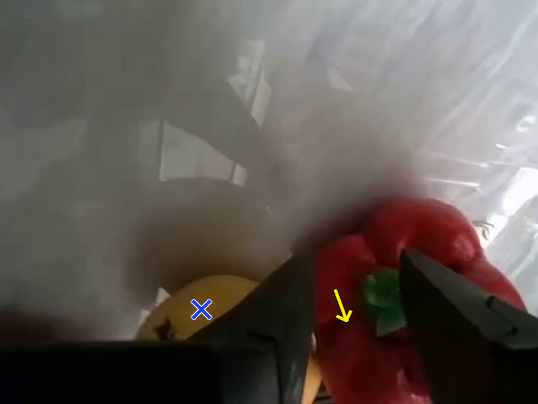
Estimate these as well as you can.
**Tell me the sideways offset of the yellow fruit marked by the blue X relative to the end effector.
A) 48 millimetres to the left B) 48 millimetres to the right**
A

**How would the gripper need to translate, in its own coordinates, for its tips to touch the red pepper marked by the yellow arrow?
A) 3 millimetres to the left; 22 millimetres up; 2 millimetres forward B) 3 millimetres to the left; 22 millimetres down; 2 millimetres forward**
B

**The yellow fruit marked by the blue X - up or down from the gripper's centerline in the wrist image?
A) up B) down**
B

